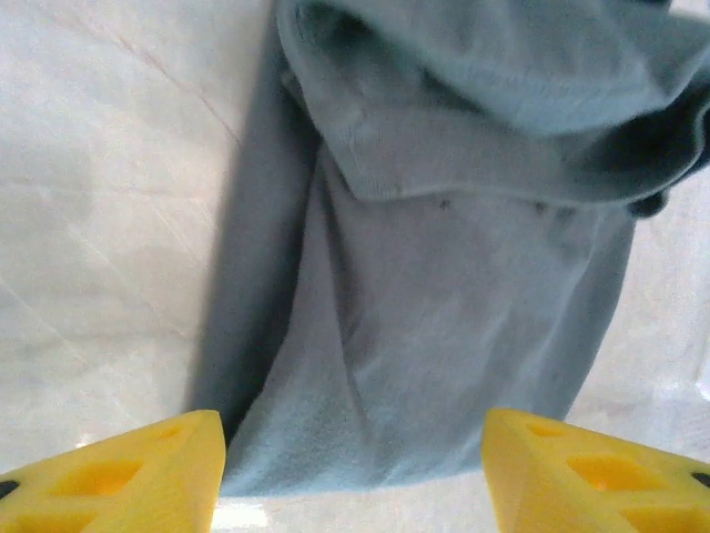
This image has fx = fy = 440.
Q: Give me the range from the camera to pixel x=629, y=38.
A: About 5.9 in.
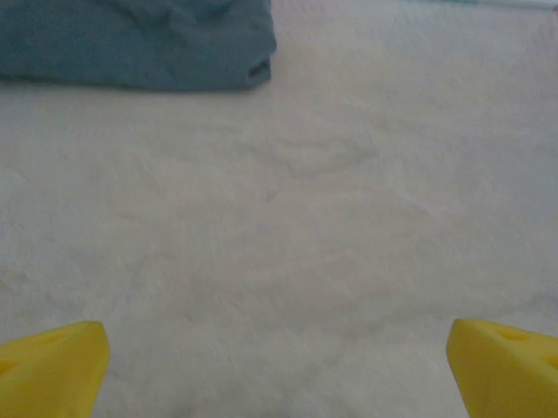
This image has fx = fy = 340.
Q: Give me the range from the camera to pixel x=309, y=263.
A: About 7.6 in.
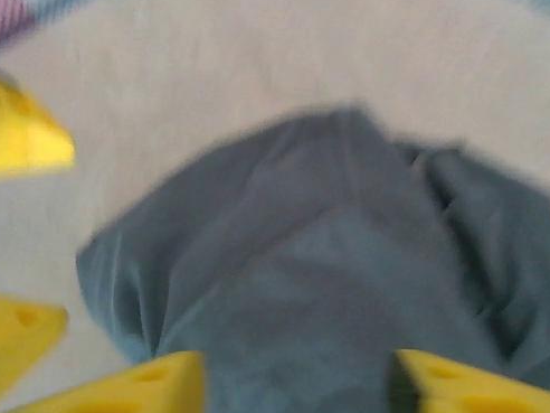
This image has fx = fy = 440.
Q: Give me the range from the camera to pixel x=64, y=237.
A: About 14.5 in.
